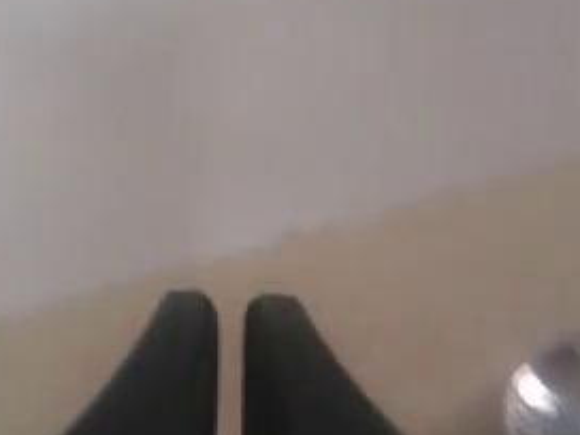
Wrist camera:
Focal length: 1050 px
**Question:** Estimate the extra distance from the camera to the spot at pixel (487,158) compared with the spot at pixel (26,118).
**Answer:** 18.1 cm

**Question:** Tell which is farther away: the spot at pixel (348,165) or the spot at pixel (86,380).
**Answer:** the spot at pixel (348,165)

**Question:** Is the spot at pixel (453,293) nearer to the camera than the spot at pixel (480,414), or the other way round?
**Answer:** the spot at pixel (480,414)

**Question:** What's the distance from my viewpoint to the spot at pixel (265,224)?
**Answer:** 70.3 cm

